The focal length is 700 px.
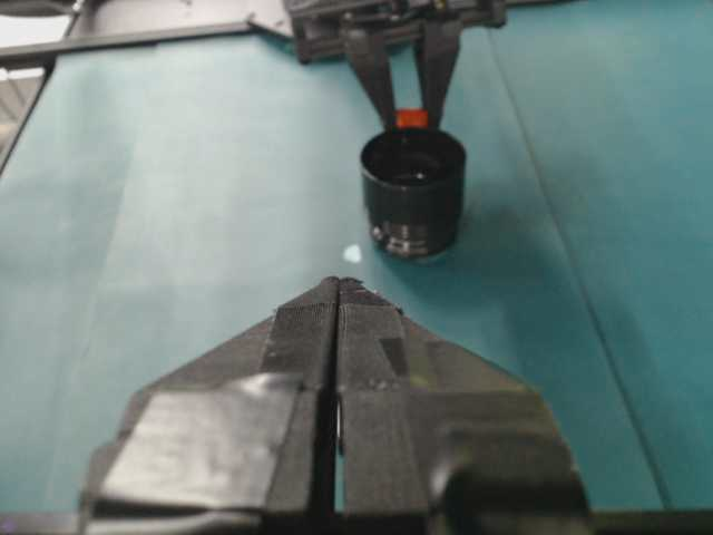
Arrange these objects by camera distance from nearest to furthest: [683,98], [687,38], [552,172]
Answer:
1. [552,172]
2. [683,98]
3. [687,38]

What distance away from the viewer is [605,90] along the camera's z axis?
0.65 metres

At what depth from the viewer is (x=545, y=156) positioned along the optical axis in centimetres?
58.2

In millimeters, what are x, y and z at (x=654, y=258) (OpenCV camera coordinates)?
(199, -30, 487)

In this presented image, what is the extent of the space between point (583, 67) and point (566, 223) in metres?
0.24

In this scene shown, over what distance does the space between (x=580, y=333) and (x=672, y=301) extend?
2.74 inches

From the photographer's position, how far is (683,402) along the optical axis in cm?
40.2

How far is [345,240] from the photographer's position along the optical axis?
525 mm

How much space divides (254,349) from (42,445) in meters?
0.39

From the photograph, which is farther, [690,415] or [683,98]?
[683,98]

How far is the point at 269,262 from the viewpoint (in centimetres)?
51.5

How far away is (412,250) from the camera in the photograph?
484mm

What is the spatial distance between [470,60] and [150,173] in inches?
13.33

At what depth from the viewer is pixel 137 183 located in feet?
1.97

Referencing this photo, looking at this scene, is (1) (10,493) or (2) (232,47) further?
(2) (232,47)

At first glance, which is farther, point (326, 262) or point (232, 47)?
point (232, 47)

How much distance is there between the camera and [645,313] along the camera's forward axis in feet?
1.48

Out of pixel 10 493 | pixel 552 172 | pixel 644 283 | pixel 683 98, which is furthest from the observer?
pixel 683 98

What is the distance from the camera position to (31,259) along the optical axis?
538 mm

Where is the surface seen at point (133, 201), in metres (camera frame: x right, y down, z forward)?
(-0.199, -0.083, 0.582)

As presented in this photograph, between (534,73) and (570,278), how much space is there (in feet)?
0.96

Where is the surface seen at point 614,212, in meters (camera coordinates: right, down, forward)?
(0.184, -0.067, 0.526)

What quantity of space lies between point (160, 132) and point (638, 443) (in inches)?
19.73
